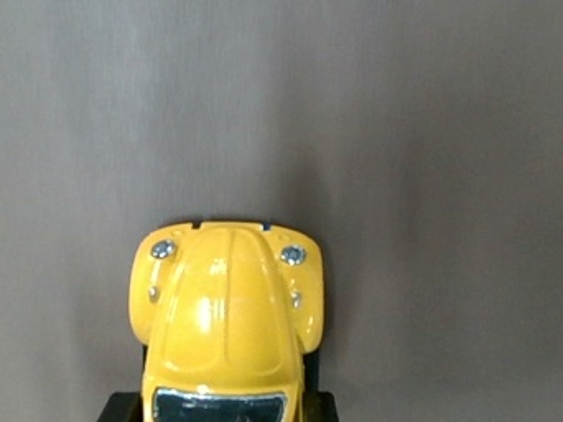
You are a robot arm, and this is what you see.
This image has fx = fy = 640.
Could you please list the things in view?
A yellow toy car, a grey surface, and dark gripper tips at the bottom edge.
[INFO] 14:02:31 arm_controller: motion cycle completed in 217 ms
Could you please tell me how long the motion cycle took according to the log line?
According to the log line, the motion cycle took 217 ms.
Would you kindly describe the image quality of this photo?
The image is slightly soft and a little grainy, but the main subject is clear enough to recognise.
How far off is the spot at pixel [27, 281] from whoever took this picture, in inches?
~6.6 inches.
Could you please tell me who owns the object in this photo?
Sorry, I can't tell from a photo.
